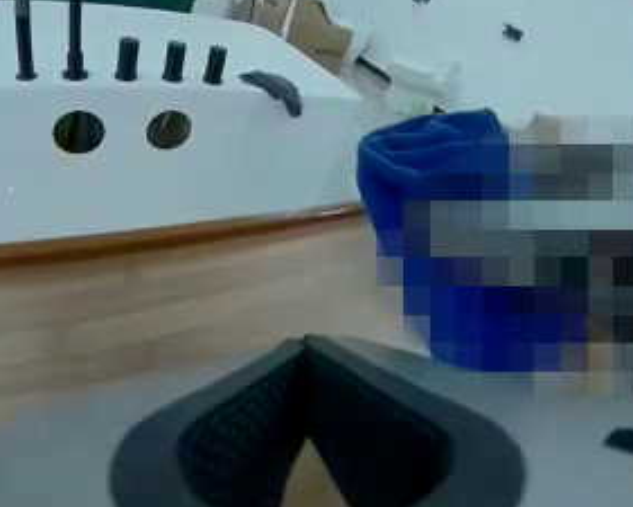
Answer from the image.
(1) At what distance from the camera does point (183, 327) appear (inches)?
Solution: 8.7 in.
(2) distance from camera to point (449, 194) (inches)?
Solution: 5.2 in.
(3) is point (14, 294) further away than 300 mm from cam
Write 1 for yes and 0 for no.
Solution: 0
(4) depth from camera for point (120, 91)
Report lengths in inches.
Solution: 22.4 in.
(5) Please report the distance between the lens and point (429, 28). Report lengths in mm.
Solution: 2922 mm.
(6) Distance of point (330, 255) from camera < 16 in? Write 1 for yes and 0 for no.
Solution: 1
